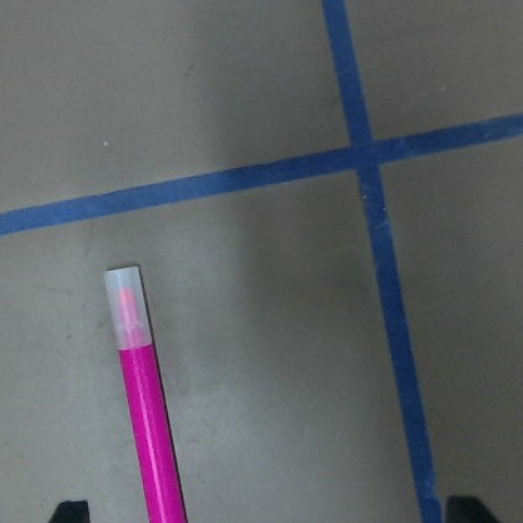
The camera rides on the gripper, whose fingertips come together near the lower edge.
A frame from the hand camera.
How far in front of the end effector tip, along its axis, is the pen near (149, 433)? Roughly 9.5 centimeters.
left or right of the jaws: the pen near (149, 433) I'm going with left.
